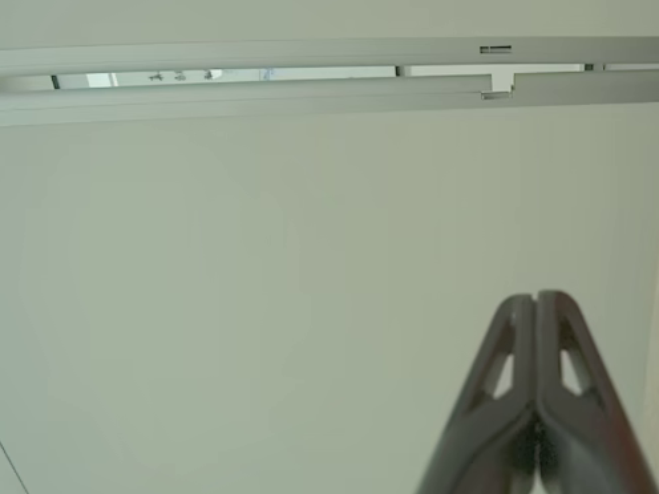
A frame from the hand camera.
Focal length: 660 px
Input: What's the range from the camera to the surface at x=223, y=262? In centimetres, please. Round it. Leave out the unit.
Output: 89
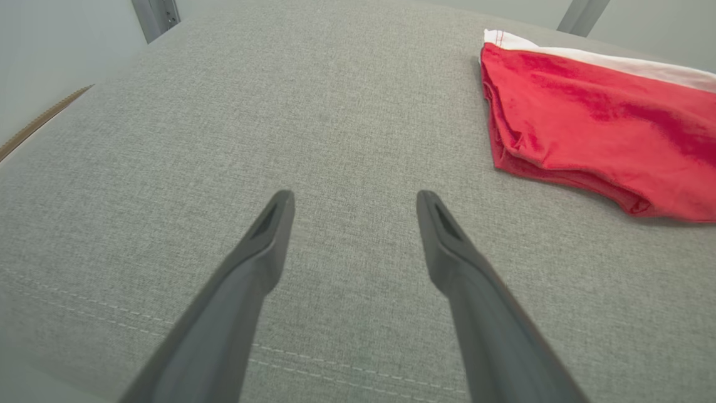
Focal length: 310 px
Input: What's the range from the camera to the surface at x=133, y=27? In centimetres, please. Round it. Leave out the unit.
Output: 62
